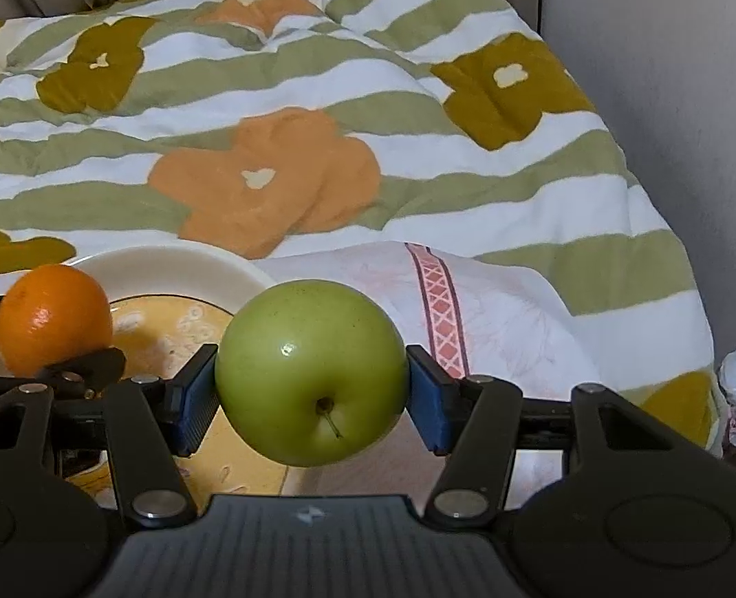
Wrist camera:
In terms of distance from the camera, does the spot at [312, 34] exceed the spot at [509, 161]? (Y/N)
Y
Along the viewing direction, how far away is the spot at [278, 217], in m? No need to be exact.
0.55 m
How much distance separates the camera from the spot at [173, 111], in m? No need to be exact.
0.66 m
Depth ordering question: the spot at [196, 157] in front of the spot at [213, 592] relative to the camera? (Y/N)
N
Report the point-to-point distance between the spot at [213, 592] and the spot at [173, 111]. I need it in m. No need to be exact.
0.73 m
